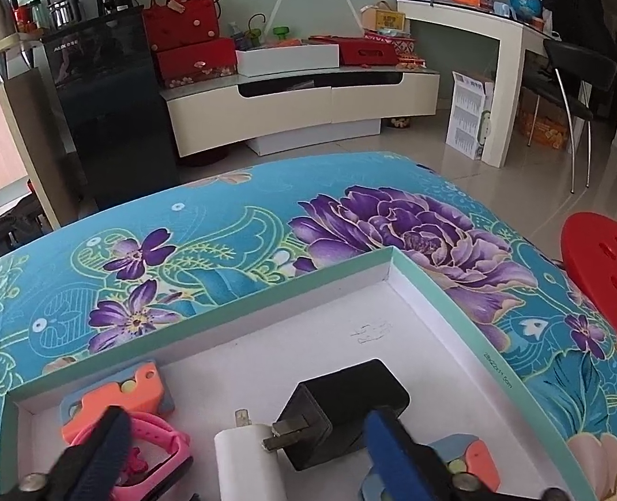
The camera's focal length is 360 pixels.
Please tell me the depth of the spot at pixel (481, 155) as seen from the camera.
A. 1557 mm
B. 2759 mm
A. 1557 mm

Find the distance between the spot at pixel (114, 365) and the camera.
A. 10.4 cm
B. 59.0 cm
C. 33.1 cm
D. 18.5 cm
D. 18.5 cm

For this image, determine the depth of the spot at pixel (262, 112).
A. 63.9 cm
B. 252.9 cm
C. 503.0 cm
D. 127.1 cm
D. 127.1 cm

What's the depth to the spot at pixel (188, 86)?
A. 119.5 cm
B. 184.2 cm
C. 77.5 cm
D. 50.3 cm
A. 119.5 cm

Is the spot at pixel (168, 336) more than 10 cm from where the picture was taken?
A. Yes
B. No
A. Yes

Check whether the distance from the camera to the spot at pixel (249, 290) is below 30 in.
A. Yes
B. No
A. Yes

